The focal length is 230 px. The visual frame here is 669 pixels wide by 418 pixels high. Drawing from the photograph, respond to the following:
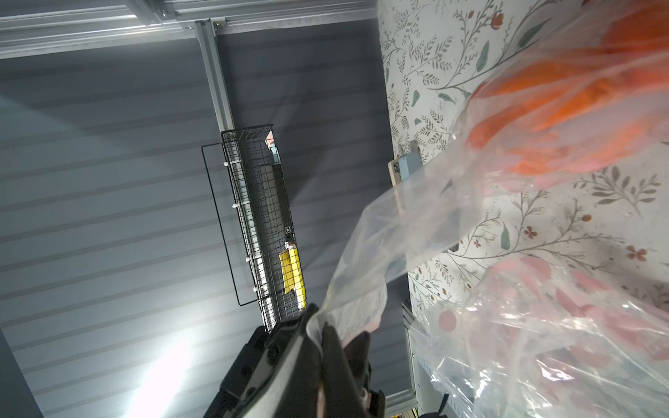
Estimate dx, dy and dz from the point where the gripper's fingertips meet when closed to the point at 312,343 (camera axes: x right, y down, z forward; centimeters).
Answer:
(-0.5, -0.6, -1.4)

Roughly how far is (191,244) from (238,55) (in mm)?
415

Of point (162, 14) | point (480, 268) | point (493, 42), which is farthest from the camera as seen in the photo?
point (162, 14)

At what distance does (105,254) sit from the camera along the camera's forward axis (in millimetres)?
527

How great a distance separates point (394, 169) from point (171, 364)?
69.9cm

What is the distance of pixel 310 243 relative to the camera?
603mm

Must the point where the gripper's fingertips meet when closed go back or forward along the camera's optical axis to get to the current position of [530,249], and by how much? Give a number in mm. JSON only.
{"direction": "forward", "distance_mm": 180}

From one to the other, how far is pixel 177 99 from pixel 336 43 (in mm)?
375

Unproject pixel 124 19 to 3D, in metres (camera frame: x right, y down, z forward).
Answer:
(-0.385, -0.334, 0.451)

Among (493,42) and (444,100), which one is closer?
(493,42)

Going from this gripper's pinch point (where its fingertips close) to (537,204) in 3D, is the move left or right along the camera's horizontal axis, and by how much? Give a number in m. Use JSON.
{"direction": "right", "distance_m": 0.233}

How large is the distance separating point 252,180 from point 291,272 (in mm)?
222

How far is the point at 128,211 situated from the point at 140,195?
0.044 metres

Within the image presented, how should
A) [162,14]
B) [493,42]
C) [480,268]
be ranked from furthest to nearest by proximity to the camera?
[162,14] → [480,268] → [493,42]

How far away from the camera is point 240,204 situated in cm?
53.0

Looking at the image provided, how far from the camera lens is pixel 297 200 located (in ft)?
1.903

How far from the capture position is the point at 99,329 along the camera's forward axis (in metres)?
0.547

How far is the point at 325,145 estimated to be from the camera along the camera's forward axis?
22.54 inches

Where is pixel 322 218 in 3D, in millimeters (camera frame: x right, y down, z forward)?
(-6, 32, 598)

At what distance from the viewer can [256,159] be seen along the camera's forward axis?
1.761ft

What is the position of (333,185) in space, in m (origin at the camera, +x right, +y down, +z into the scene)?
(0.022, -0.046, 0.590)

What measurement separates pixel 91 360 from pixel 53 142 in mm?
469

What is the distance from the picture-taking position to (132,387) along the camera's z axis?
57.8 centimetres

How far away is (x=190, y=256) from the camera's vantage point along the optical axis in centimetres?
55.9

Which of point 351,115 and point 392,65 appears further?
point 351,115

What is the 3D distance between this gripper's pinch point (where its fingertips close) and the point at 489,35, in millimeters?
352
